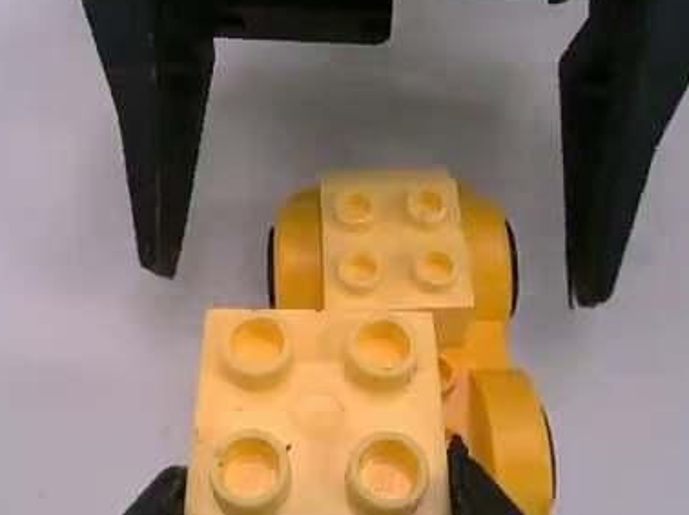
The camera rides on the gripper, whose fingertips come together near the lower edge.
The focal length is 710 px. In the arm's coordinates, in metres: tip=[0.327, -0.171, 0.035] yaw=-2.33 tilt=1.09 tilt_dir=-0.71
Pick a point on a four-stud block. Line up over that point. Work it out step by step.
Four-stud block: at (318, 472)
Going straight down, the gripper lands at: (320, 501)
Gap right in the image: about 0.001 m
Gap up in the image: about 0.001 m
Image right, in the arm's axes = (cos(yaw), sin(yaw)) = (cos(-2.33), sin(-2.33)) = (-0.688, -0.725)
Image up, in the arm's axes = (-sin(yaw), cos(yaw)) = (0.725, -0.688)
Move = gap right * image right + gap up * image up = 0.001 * (-0.688, -0.725) + 0.001 * (0.725, -0.688) = (0.000, -0.001) m
Goal = tip + move = (0.327, -0.171) + (0.000, -0.001) = (0.327, -0.172) m
Distance to move = sqrt(0.000^2 + (-0.001)^2) = 0.001 m
Lined up already (within 0.02 m)? 0.001 < 0.02, so yes
